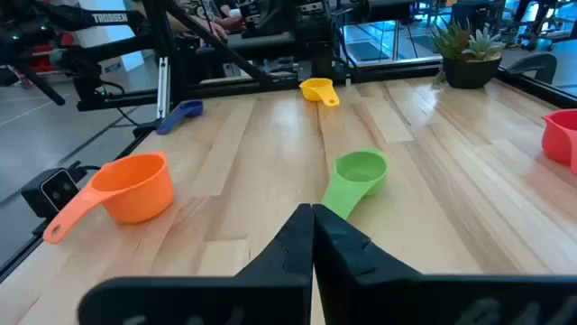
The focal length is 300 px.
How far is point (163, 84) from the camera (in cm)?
67.9
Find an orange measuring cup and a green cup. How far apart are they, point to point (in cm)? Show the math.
Orange measuring cup: at (139, 194), depth ~ 32.1 cm
Green cup: at (361, 167), depth ~ 34.6 cm
Gap in the image plane ~ 25.2 cm
Depth gap = 34.6 - 32.1 = 2.5 cm
Distance = sqrt(gap in the image plane**2 + depth gap**2) = sqrt(25.2**2 + 2.5**2) = 25.3 cm
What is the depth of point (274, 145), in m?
0.463
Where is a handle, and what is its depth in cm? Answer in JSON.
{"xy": [88, 198], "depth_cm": 30.4}
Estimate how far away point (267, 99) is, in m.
0.655
